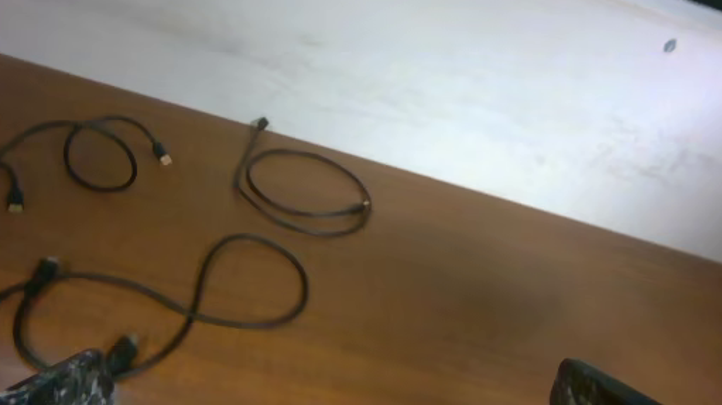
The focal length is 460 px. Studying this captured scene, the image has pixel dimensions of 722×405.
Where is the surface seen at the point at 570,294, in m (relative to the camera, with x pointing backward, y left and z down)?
(-0.707, -0.319, 0.141)

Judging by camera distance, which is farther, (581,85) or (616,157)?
(616,157)

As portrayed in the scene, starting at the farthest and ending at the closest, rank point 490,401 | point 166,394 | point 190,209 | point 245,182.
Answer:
point 245,182 → point 190,209 → point 490,401 → point 166,394

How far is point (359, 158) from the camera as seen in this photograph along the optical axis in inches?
32.70

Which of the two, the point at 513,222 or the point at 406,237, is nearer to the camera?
the point at 406,237

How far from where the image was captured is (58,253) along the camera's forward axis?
0.466 metres

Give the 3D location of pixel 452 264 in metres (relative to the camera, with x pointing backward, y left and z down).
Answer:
(-0.670, -0.133, 0.091)

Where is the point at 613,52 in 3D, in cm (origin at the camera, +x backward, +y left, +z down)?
(-72.9, -39.1, -23.1)

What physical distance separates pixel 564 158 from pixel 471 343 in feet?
1.436

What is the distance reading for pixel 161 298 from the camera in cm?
46.1

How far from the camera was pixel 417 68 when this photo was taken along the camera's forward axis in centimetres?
74.7

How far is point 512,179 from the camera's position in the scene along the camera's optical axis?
86.1 cm

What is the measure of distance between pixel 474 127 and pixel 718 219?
0.531 meters

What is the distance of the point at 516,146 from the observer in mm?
822

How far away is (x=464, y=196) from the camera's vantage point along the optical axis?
2.767 feet

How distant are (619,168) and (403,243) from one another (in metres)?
0.456

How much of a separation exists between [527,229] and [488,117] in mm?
209

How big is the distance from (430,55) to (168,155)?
0.429 meters

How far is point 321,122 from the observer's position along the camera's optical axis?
80.1 centimetres

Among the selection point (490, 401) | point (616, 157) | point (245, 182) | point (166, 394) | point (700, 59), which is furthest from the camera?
point (616, 157)

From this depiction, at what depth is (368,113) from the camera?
2.591 feet

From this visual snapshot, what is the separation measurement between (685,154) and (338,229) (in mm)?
641

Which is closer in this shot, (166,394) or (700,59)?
(166,394)
